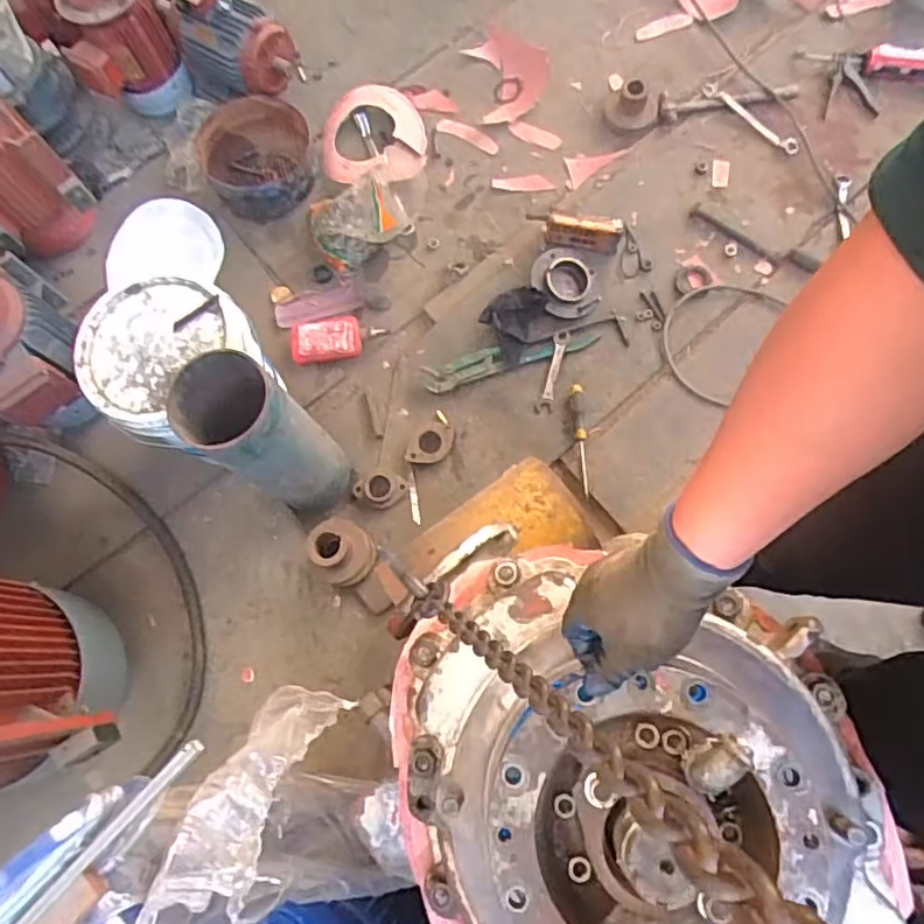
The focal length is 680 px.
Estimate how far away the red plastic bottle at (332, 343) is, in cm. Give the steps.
Endpoints: (290, 347), (388, 330)
Physical size ≈ 21.2 cm
Size in pixels = √((388 − 290)² + (347 − 330)²) = 99 px
Depth = focal length × physical size / size in pixels = 680 × 21.2 / 99 = 145.6 cm
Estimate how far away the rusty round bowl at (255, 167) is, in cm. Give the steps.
Endpoints: (255, 96), (255, 222)
Physical size ≈ 28.7 cm
Size in pixels = 222 − 96 = 126 px
Depth = focal length × physical size / size in pixels = 680 × 28.7 / 126 = 154.9 cm
